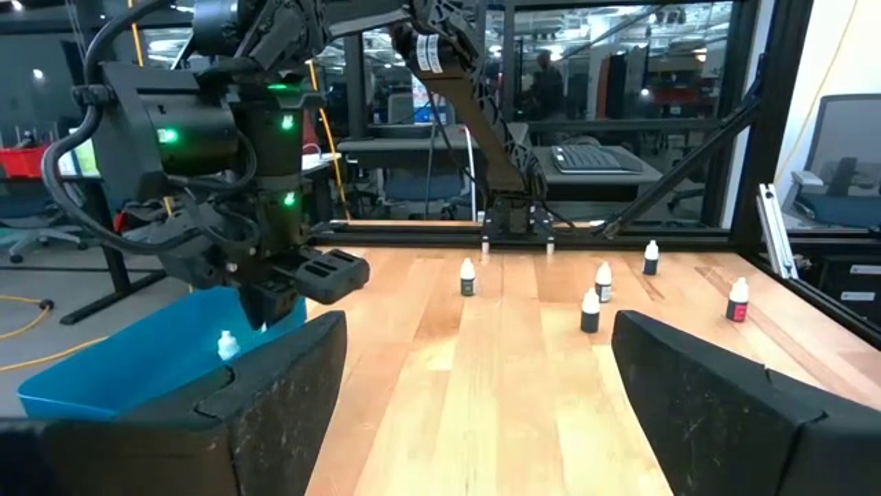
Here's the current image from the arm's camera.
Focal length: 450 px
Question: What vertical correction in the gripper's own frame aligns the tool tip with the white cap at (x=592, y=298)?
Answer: 16.2 centimeters down

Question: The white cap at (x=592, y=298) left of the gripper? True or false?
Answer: false

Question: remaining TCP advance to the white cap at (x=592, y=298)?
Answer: approx. 35.3 centimeters

